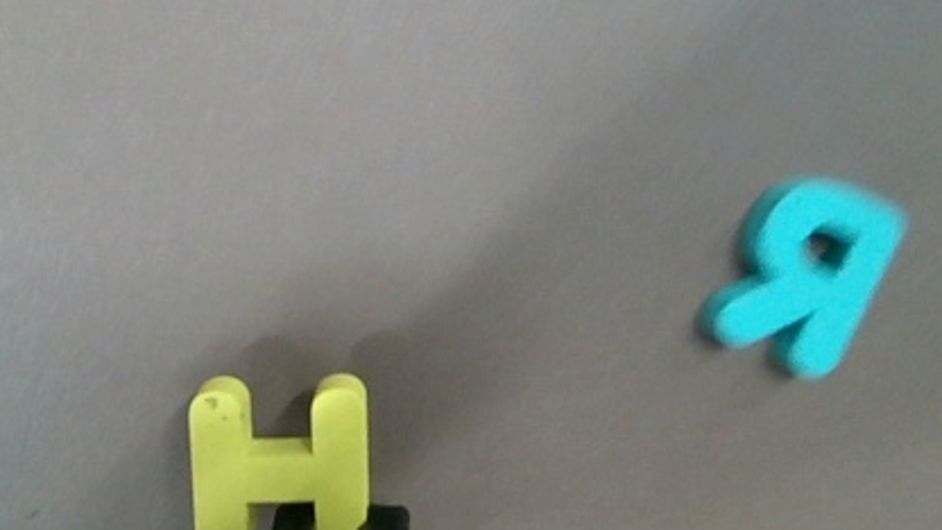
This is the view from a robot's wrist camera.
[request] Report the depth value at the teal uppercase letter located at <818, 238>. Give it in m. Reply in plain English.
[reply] Around 0.168 m.
